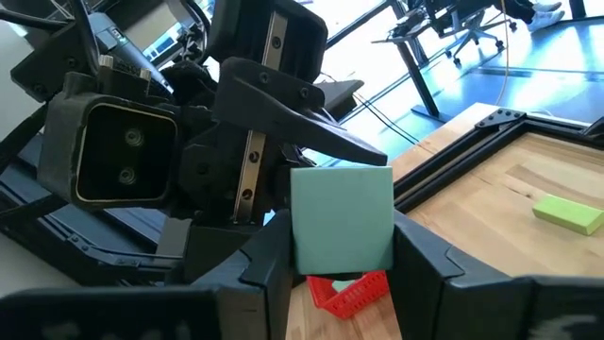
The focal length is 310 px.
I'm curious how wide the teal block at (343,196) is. Around 0.029 m.
